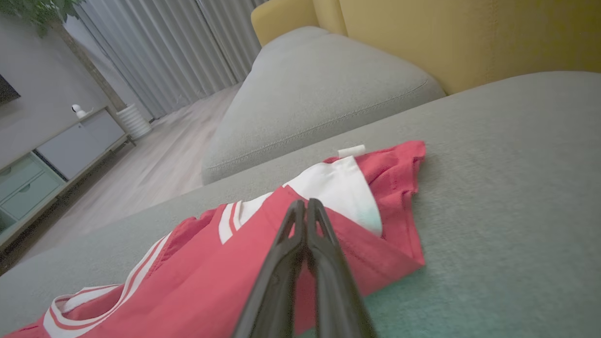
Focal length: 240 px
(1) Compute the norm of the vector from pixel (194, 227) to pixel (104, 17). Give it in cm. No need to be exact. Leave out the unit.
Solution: 403
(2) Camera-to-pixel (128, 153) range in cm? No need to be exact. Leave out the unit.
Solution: 250
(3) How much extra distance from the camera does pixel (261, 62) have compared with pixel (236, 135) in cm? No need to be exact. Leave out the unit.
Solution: 79
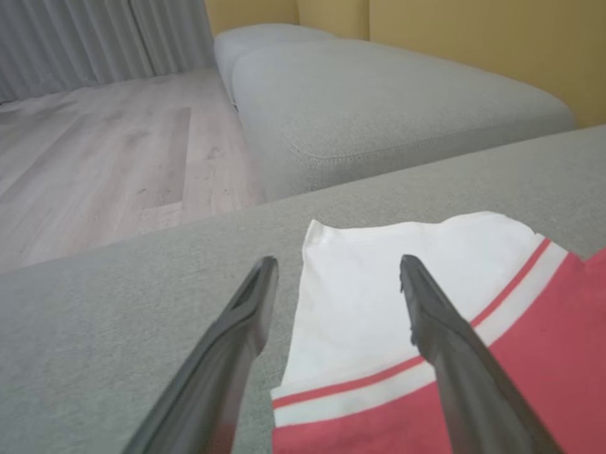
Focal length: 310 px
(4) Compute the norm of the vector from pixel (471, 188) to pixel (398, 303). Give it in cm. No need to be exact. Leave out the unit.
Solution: 15
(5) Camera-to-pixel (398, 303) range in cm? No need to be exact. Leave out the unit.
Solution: 16
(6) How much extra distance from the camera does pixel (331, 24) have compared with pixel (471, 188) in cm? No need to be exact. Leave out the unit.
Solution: 141
